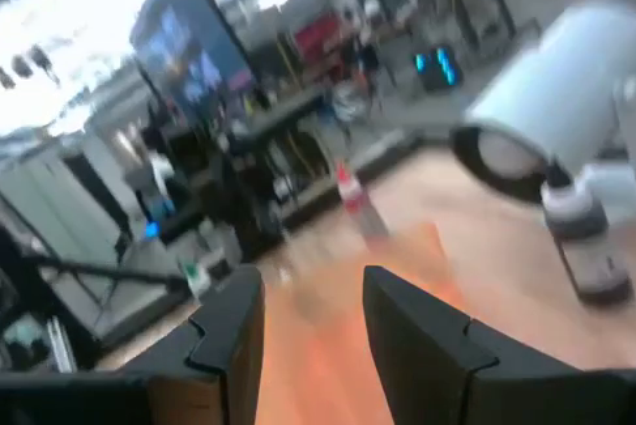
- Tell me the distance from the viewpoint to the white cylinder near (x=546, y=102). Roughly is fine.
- Depth: 13 inches.
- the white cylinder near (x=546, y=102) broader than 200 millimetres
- No
